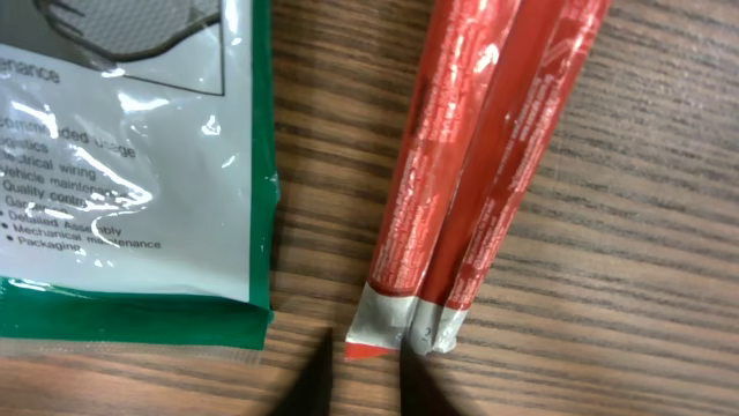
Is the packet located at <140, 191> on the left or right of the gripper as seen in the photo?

Left

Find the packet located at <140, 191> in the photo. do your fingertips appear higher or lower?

Lower

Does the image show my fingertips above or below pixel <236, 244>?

Below

